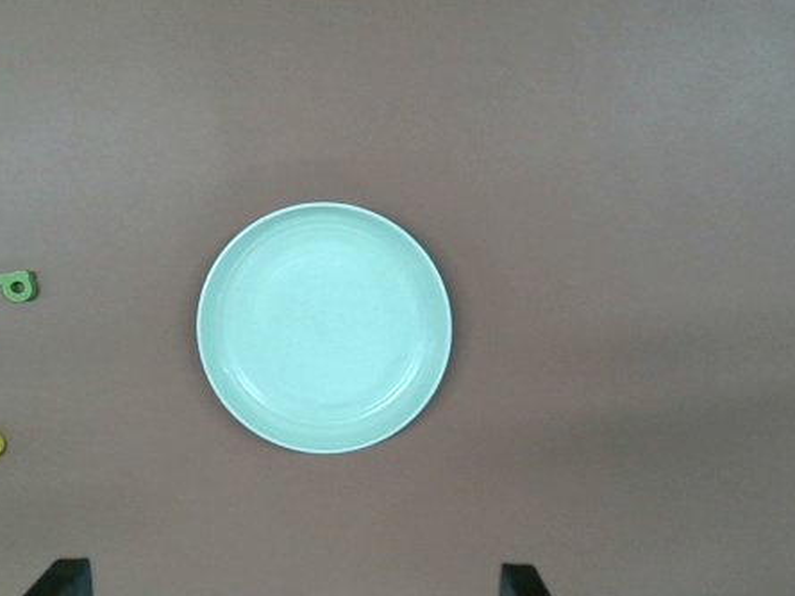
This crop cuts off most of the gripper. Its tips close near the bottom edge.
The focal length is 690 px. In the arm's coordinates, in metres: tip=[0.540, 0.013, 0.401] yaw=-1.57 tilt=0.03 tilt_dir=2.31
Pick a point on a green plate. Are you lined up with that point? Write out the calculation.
Green plate: pixel (322, 327)
Where the gripper would land: (341, 333)
Offset right in the image ~ -0.015 m
Offset up in the image ~ 0.004 m
Image right, in the arm's axes = (cos(yaw), sin(yaw)) = (cos(-1.57), sin(-1.57)) = (0.001, -1.000)
Image up, in the arm's axes = (-sin(yaw), cos(yaw)) = (1.000, 0.001)
Move = offset right * image right + offset up * image up = -0.015 * (0.001, -1.000) + 0.004 * (1.000, 0.001) = (0.004, 0.015) m
New position = tip + move = (0.540, 0.013) + (0.004, 0.015) = (0.544, 0.028) m
Length of the move = sqrt(0.004**2 + 0.015**2) = 0.016 m
Lined up (within 0.02 m)? 0.016 < 0.02, so yes
